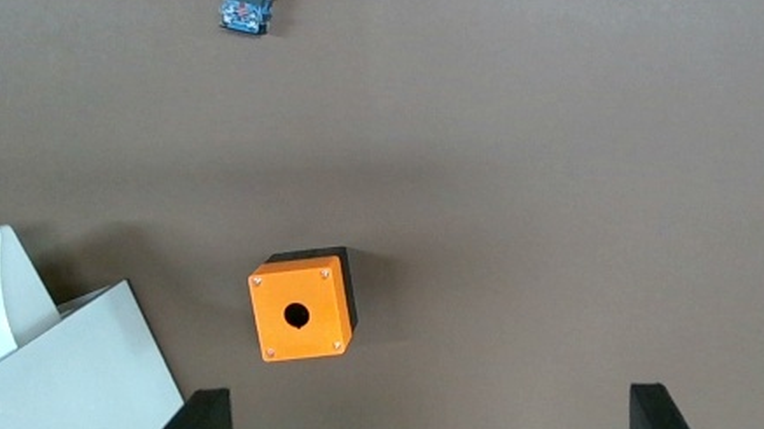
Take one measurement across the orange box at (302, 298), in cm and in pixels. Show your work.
Actual span ≈ 8.9 cm
Endpoints: (297, 253), (309, 355)
Apparent span = sqrt((309 - 297)^2 + (355 - 253)^2) = 103 px
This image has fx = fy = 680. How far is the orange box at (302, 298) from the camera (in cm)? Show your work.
Depth = focal length * actual span / apparent span = 680 * 8.9 / 103 = 58.8 cm
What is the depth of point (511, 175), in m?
0.61
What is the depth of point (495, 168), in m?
0.61
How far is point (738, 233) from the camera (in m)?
0.62
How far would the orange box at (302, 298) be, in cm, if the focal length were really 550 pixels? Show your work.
Depth = focal length * actual span / apparent span = 550 * 8.9 / 103 = 47.5 cm
